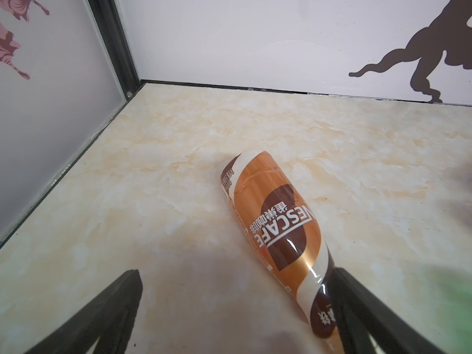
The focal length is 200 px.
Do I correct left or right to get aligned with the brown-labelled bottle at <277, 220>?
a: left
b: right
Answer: b
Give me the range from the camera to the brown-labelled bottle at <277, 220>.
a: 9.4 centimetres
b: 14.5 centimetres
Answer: b
